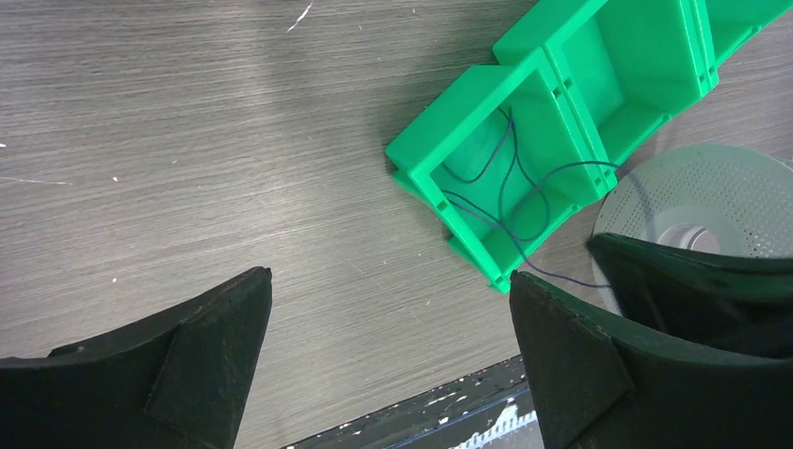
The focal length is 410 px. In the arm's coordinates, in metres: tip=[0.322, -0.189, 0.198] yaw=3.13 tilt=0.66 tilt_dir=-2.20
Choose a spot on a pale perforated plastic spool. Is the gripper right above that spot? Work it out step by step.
Pale perforated plastic spool: pixel (717, 201)
Going straight down, the gripper lands at: (294, 176)
Gap right in the image ≈ 0.339 m
Gap up in the image ≈ -0.030 m
Image right, in the arm's axes = (cos(yaw), sin(yaw)) = (cos(3.13), sin(3.13)) = (-1.000, 0.012)
Image up, in the arm's axes = (-sin(yaw), cos(yaw)) = (-0.012, -1.000)
Move = gap right × image right + gap up × image up = 0.339 × (-1.000, 0.012) + (-0.030) × (-0.012, -1.000) = (-0.339, 0.034) m
New position = tip + move = (0.322, -0.189) + (-0.339, 0.034) = (-0.017, -0.155) m
Distance to move = √((-0.339)² + 0.034²) = 0.341 m
Lined up (within 0.02 m)? 0.341 ≥ 0.02, so no
